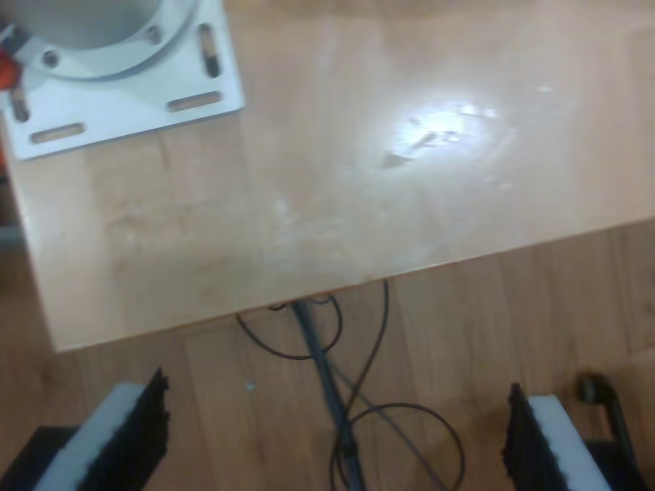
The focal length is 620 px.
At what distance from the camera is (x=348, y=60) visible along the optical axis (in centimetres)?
35.5

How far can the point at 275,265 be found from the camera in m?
0.367

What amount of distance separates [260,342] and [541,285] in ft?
1.627

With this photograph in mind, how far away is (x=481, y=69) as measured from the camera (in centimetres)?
35.7

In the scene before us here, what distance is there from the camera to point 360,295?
3.513 ft

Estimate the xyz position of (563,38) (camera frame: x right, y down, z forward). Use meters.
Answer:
(0.129, -0.116, 0.356)

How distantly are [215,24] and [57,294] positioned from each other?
17.9 cm

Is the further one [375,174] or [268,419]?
[268,419]

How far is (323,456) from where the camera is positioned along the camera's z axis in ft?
3.558

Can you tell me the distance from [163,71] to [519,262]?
849 mm

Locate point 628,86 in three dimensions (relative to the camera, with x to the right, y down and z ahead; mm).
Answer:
(168, -90, 360)

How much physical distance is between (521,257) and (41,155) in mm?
876

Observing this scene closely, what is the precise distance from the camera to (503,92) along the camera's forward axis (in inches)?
14.10

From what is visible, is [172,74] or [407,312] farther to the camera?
[407,312]

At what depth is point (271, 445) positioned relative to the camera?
1084 mm

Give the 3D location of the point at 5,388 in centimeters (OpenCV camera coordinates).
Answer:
(-54.9, 24.2, 104.7)

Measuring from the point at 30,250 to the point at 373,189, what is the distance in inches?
7.90

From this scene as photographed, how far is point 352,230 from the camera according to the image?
36.7 centimetres

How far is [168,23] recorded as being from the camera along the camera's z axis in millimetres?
343

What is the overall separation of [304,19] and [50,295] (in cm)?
21.5

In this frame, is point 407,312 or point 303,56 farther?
point 407,312
